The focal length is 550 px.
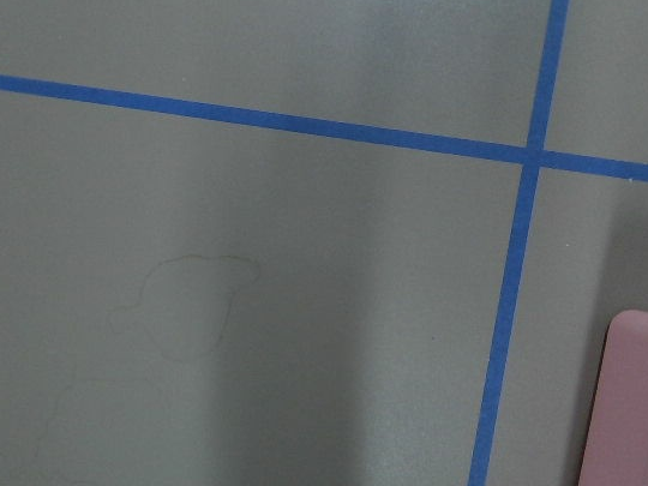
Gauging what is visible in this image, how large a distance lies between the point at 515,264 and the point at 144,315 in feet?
0.77

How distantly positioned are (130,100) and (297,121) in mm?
111

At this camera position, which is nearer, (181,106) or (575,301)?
(575,301)

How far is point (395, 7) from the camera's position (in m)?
0.33

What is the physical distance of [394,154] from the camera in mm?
338

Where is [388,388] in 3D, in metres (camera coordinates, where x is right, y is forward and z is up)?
(0.039, 0.344, -0.089)

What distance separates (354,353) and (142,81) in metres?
0.22

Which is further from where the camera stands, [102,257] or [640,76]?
[102,257]

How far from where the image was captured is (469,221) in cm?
33.4

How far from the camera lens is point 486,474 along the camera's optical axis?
0.34 metres

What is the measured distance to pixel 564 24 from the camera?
1.060ft

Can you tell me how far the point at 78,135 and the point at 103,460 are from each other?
0.21 metres

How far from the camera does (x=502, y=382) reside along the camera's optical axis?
0.34 meters

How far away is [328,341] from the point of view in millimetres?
347

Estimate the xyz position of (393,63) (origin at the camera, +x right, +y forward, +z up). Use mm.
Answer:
(42, 336, 110)

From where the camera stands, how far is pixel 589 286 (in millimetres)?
327

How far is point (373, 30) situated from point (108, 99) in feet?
0.58

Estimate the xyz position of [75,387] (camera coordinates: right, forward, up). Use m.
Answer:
(-0.164, 0.367, -0.095)

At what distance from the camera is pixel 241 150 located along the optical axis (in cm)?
34.9

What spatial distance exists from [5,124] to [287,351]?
241mm
